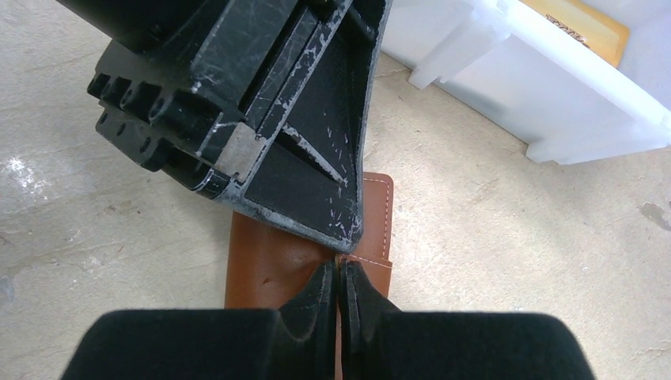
Question: What is the range offset of the spot at pixel [106, 156] behind the spot at pixel [347, 37]?
A: 3.9 inches
B: 2.1 inches
C: 7.3 inches
D: 13.5 inches
Answer: B

Question: What is the range offset of the spot at pixel [459, 242] behind the spot at pixel [58, 248]?
A: 1.3 inches
B: 0.8 inches
C: 1.9 inches
D: 0.6 inches
Answer: C

Question: What is the range offset of the spot at pixel [513, 286] behind the spot at pixel [88, 43]?
A: 1.9 inches
B: 2.8 inches
C: 4.1 inches
D: 1.3 inches
Answer: A

Question: What depth would a depth sensor at the camera report for the spot at pixel [540, 86]?
A: 3.6 inches
B: 6.3 inches
Answer: B

Question: Estimate the true distance between the spot at pixel [459, 242] and the spot at pixel [88, 43].
A: 14.8 inches
B: 8.2 inches
C: 26.7 inches
Answer: B

